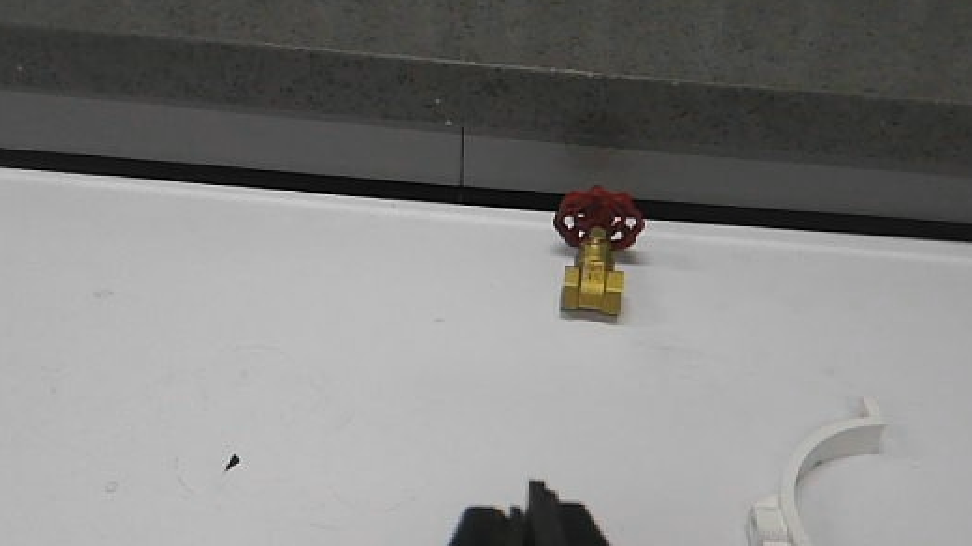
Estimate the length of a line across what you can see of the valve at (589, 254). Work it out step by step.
Actual size ≈ 7.1 cm
Edge pixels: (574, 308), (608, 191)
Apparent size = sqrt((608 - 574)^2 + (308 - 191)^2) = 122 px
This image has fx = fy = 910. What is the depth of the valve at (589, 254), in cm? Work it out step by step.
Depth = focal length * actual size / apparent size = 910 * 7.1 / 122 = 53.0 cm
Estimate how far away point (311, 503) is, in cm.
40.8
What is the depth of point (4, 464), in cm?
41.5
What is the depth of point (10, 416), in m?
0.437
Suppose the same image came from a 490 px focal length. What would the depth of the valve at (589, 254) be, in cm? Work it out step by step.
Depth = focal length * actual size / apparent size = 490 * 7.1 / 122 = 28.5 cm
